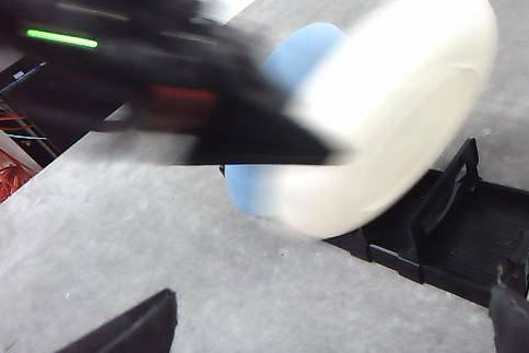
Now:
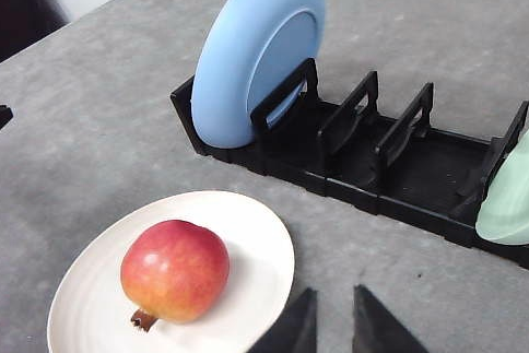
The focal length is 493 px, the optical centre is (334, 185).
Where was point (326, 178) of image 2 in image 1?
[369, 243]
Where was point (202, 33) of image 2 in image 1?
hidden
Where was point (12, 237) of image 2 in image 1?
[94, 308]
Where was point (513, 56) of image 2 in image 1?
out of view
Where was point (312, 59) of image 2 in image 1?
hidden
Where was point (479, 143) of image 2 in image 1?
out of view
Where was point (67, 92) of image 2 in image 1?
[145, 156]
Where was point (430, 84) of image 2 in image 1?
[471, 139]
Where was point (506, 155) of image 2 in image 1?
out of view
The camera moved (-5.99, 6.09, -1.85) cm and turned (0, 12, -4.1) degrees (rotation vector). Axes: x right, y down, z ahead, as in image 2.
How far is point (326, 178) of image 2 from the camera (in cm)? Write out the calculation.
Same point in image 1: (369, 243)
Lens distortion: small
With the camera's turn undone = (369, 243) rotated by (0, -12, 4.1) degrees = (261, 242)
Shift in x = 261 - 326 = -65 px
Pixels from centre = 261 - 334 = -73 px
Depth = (focal length · move right - pixels from centre · move ahead) / shift = (493 · (-5.99) - (-73) · (-1.85)) / (-65) = (-2953.07 - 135.05) / (-65) = -3088.12 / (-65) = 47.5 cm
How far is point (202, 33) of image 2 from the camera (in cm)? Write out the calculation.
Same point in image 1: hidden, so can't triangulate
Estimated depth ≈ 77.1 cm
